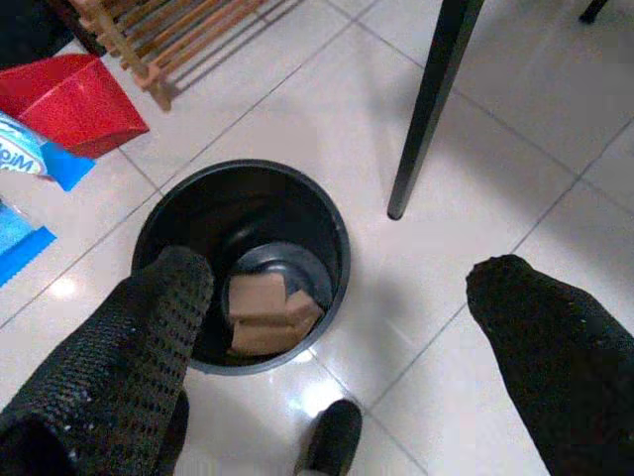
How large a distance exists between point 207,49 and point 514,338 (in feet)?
3.053

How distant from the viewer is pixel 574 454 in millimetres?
67

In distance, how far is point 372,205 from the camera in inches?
28.45

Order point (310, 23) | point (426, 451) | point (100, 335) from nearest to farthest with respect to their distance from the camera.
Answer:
point (100, 335) < point (426, 451) < point (310, 23)

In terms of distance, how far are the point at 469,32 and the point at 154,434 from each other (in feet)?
1.184

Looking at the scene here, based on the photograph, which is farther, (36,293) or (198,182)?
(36,293)

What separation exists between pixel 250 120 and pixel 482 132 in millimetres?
450

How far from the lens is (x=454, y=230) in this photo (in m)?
0.697

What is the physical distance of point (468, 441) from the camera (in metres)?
0.605

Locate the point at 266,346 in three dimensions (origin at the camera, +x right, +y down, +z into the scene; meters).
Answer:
(-0.069, 0.154, 0.558)

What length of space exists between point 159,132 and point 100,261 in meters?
0.280

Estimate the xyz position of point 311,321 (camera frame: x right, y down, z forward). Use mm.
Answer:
(-8, 131, 610)

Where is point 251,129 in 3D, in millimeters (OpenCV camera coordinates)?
(-130, -211, 796)

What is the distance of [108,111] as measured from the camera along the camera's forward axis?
831 millimetres

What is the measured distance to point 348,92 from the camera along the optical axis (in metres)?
0.800

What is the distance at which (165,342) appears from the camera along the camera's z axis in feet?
0.247

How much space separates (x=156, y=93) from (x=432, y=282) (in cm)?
62.7

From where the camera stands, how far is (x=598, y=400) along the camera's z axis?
63mm

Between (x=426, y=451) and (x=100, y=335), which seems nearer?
(x=100, y=335)

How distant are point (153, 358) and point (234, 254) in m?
0.620

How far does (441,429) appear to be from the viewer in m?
0.609

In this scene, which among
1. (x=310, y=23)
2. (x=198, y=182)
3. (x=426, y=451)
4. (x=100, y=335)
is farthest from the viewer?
(x=310, y=23)
